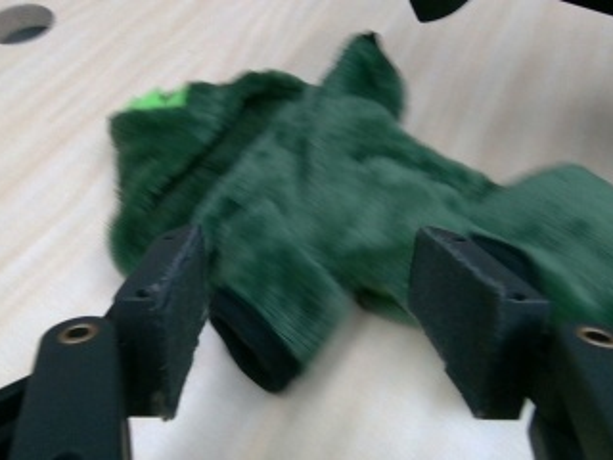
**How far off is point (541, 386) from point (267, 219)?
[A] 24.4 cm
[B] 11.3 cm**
B

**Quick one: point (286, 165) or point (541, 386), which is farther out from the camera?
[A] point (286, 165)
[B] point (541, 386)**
A

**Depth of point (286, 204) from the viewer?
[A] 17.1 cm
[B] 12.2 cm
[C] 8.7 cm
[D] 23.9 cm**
A

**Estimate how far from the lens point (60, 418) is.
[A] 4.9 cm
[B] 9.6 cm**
A

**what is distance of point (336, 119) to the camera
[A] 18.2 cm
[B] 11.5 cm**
A

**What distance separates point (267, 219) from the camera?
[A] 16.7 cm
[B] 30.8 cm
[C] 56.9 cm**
A

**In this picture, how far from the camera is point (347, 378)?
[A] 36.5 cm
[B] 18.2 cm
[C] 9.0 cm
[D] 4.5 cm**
B

